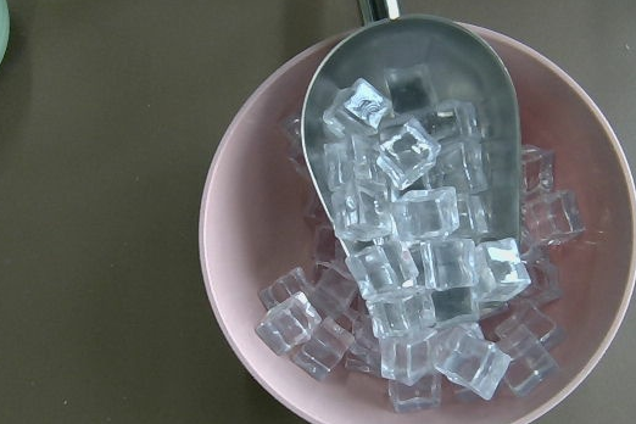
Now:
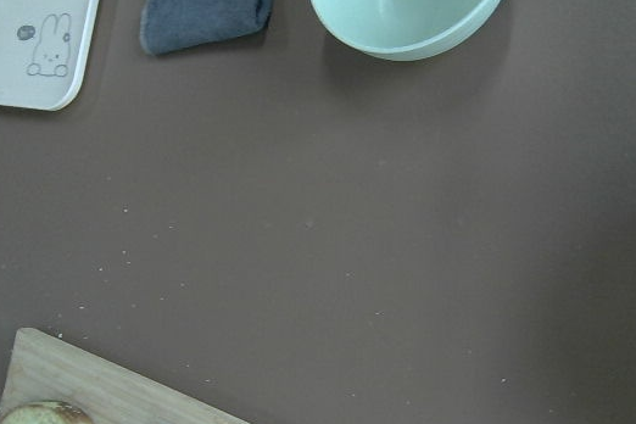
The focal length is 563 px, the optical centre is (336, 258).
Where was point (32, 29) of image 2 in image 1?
out of view
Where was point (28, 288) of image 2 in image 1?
out of view
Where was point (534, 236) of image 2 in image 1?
[73, 263]
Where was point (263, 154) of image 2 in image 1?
out of view
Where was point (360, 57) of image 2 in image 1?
out of view
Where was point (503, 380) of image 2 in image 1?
[66, 402]
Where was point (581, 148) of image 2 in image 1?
[100, 178]
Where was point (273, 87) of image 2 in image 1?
out of view
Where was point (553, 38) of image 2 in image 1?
[64, 85]
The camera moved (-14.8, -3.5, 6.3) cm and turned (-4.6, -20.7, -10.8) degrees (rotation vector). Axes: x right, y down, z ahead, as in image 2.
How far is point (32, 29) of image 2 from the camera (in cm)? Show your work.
Match in image 1: out of view, so can't triangulate
Estimated depth: about 56.7 cm
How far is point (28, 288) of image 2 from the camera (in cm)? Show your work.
Match in image 1: out of view, so can't triangulate
Estimated depth: about 53.8 cm
